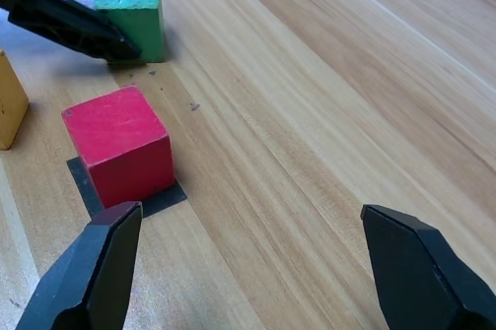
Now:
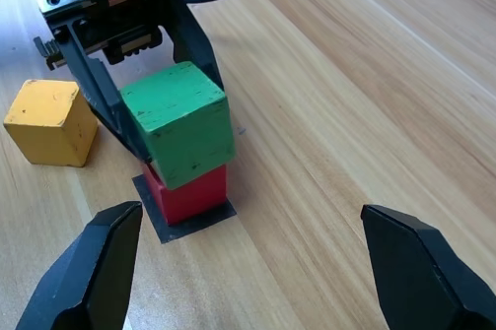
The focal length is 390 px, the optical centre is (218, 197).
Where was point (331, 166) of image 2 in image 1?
[295, 144]
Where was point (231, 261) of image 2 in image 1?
[179, 252]
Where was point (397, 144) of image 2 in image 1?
[367, 118]
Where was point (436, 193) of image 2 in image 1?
[410, 170]
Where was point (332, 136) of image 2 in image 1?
[296, 111]
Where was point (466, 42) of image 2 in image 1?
[436, 14]
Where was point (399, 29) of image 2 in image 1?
[366, 0]
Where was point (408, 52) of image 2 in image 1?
[376, 24]
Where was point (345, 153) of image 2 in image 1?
[310, 129]
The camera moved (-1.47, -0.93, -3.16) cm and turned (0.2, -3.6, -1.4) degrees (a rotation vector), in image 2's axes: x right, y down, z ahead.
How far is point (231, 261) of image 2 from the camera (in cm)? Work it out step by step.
Match in image 1: (179, 252)
Lens distortion: small
Without the rotation = (179, 252) rotated by (-0.2, 3.6, 1.4) degrees = (202, 252)
Shift in x = 202 - 231 = -29 px
Pixels from centre = 202 - 218 = -16 px
Depth = (focal length * move right - pixels from centre * move ahead) / shift = (390 * (-1.47) - (-16) * (-3.16)) / (-29) = (-573.3 - 50.56) / (-29) = -623.86 / (-29) = 21.5 cm
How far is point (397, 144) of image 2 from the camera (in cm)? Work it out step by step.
Match in image 1: (367, 118)
Lens distortion: small
Without the rotation = (367, 118) rotated by (-0.2, 3.6, 1.4) degrees = (398, 121)
Shift in y = 121 - 144 = -23 px
Pixels from centre = 121 - 197 = -76 px
Depth = (focal length * move down - pixels from centre * move ahead) / shift = (390 * (-0.93) - (-76) * (-3.16)) / (-23) = (-362.7 - 240.16) / (-23) = -602.86 / (-23) = 26.2 cm
